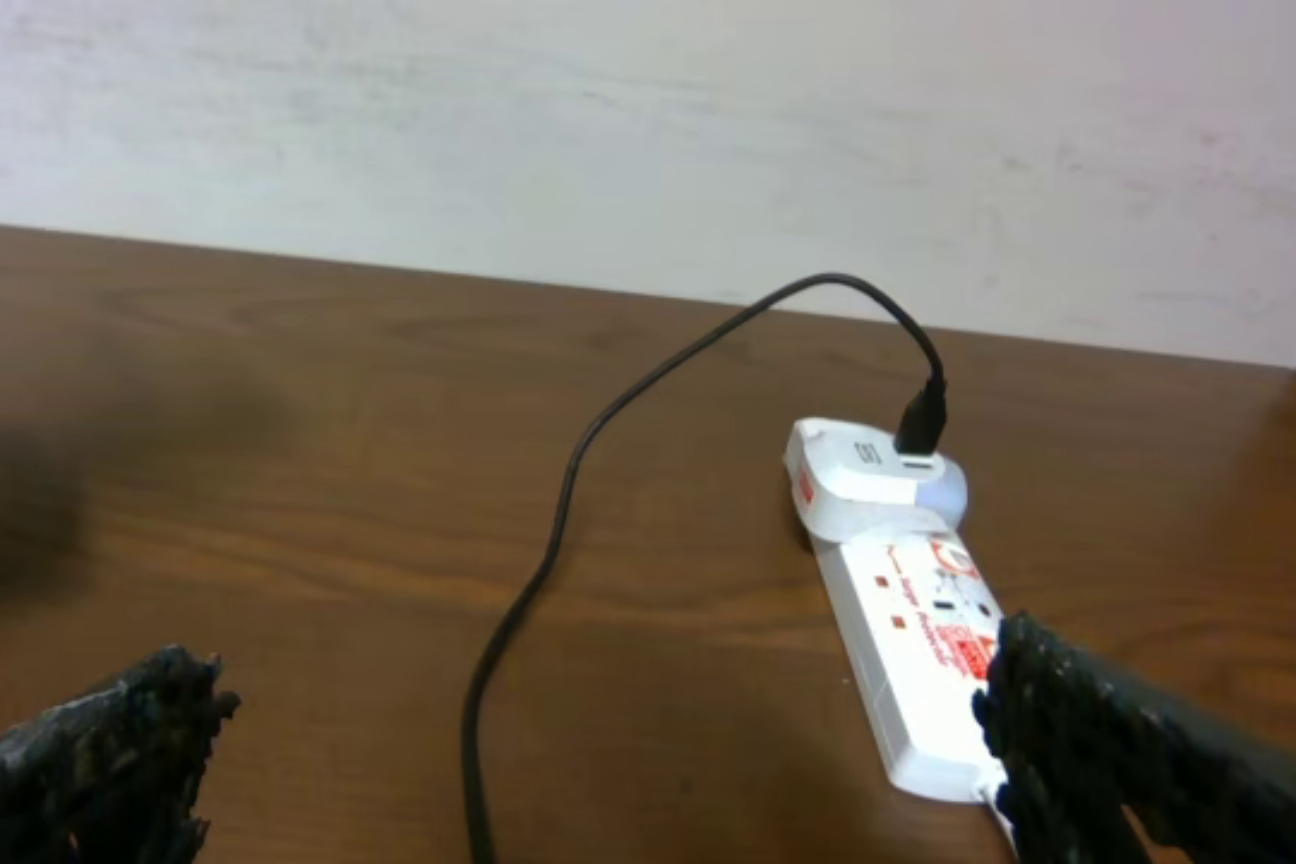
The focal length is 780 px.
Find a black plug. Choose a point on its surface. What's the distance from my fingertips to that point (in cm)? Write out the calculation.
Where the fingertips would meet: pixel (574, 714), depth ≈ 9.5 cm
Black plug: pixel (922, 423), depth ≈ 37.2 cm
Ahead = object depth − fingertip depth = 37.2 − 9.5 = 27.7 cm
Right of the fingertips ≈ 16.6 cm
Down from the fingertips ≈ -3.7 cm
Straight-line distance = √(ahead² + right² + down²) = √(27.7² + 16.6² + (-3.7)²) = 32.5 cm
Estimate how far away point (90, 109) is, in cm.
54.4
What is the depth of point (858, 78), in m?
0.511
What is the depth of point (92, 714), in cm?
7.7
